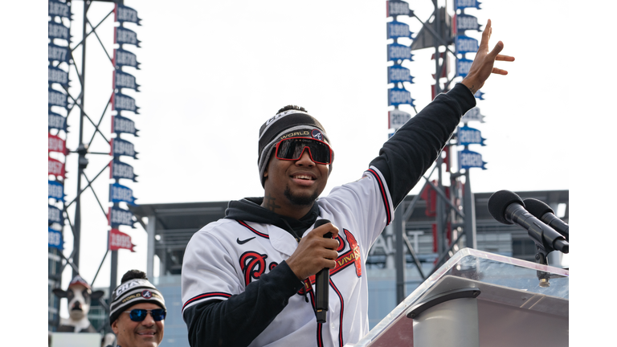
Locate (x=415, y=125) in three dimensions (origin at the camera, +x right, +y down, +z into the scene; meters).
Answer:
(0.42, -0.19, 2.62)

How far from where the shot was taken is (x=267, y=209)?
2.24m

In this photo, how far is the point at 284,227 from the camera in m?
2.24

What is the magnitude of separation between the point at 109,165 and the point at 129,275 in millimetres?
9914

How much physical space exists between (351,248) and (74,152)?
1225cm

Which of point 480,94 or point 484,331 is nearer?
point 484,331

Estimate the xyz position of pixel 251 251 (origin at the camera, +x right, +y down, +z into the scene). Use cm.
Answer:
(-18, 25, 210)

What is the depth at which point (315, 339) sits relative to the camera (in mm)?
2006

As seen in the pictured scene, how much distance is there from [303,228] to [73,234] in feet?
38.4

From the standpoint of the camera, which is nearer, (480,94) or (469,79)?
(469,79)

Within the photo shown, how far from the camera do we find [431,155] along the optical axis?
2.58 meters

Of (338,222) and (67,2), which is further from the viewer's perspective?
(67,2)

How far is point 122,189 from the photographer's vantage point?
13.7m

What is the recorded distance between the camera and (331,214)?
235 centimetres

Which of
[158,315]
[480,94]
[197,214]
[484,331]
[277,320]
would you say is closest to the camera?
[484,331]

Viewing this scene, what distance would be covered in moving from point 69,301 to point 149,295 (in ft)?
22.8

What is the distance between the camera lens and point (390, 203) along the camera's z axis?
2.51 meters

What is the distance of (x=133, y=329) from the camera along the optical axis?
12.5ft

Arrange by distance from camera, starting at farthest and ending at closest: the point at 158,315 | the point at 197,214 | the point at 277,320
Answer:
1. the point at 197,214
2. the point at 158,315
3. the point at 277,320

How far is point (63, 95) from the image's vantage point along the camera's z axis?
1388 cm

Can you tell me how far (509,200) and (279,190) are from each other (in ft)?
2.50

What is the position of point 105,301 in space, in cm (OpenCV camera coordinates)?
(-415, 262, 1352)

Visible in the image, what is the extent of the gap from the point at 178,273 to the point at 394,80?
13210 millimetres
